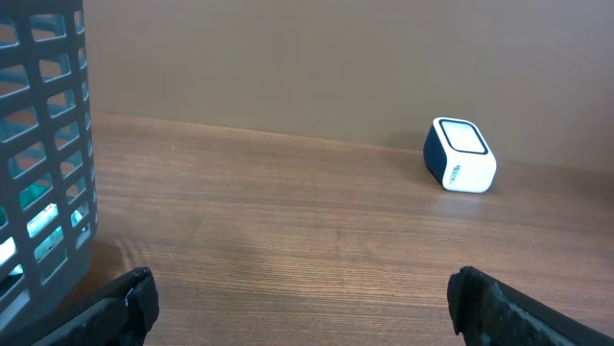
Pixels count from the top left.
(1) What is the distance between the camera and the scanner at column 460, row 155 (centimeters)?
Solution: Estimated at 49.9 centimeters.
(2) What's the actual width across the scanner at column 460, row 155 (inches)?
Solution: Approximately 4.6 inches.
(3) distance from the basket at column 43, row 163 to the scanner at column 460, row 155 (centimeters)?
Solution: 51.4 centimeters
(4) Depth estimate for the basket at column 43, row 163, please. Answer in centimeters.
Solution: Its depth is about 20.7 centimeters.
